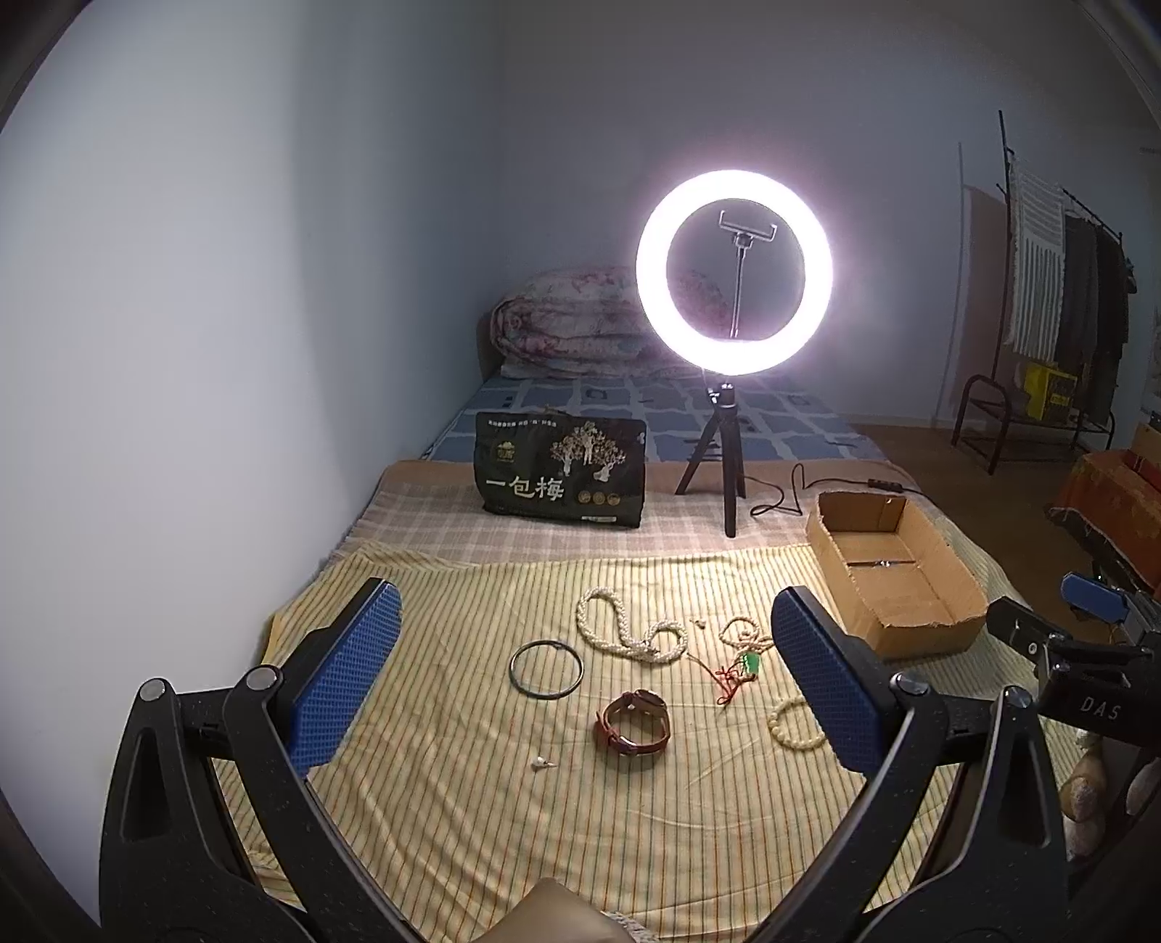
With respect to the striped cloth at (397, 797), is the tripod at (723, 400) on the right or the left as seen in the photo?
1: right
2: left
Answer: 1
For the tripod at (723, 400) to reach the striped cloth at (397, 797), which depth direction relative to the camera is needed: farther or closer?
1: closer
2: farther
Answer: 1
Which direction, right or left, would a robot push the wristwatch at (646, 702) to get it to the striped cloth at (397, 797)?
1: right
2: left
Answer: 2
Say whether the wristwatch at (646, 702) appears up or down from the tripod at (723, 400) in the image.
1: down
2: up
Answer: 1
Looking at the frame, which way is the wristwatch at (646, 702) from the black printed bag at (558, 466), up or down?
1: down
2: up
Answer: 1
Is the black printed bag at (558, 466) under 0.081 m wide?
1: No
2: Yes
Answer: 1
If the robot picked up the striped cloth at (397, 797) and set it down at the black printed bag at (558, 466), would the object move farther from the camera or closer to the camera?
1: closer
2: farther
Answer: 2
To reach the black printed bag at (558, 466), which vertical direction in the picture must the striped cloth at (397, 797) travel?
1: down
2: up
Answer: 2
